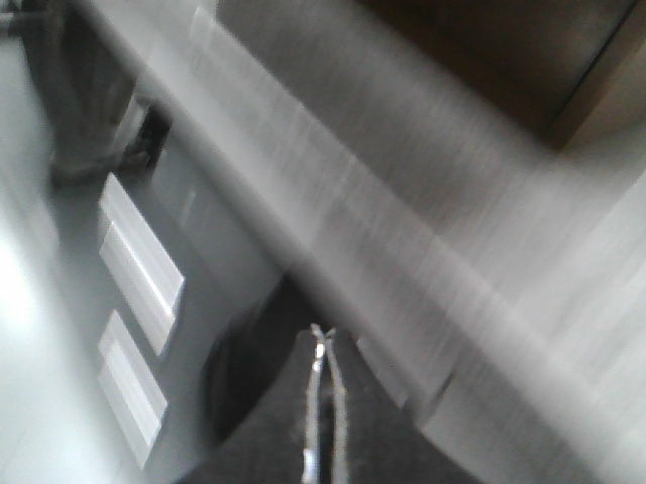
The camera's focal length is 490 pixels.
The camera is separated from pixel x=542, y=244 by 21.8 cm.
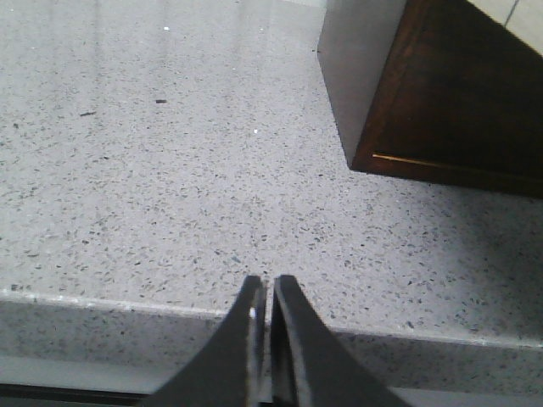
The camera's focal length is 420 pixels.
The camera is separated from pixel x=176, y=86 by 34.3 cm.
